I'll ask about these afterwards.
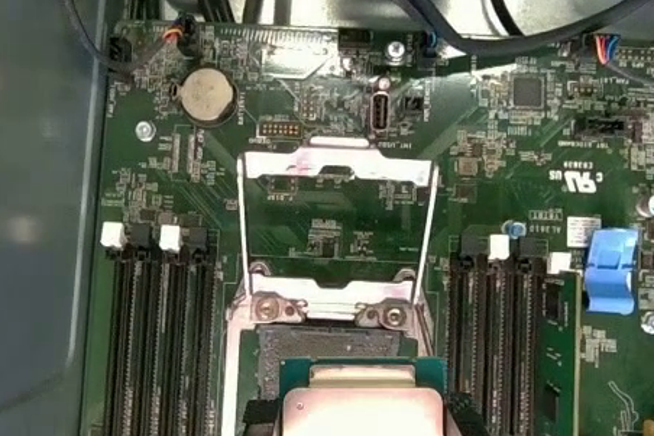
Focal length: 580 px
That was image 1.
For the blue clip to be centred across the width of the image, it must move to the left.
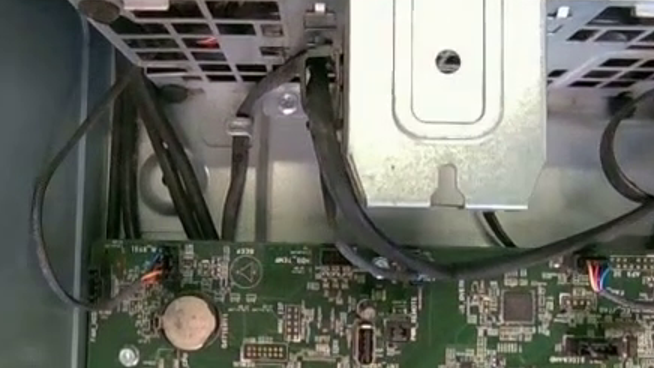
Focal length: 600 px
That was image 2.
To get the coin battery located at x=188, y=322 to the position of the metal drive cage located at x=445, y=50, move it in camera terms 7.6 cm right, 7.9 cm up and 7.5 cm back.
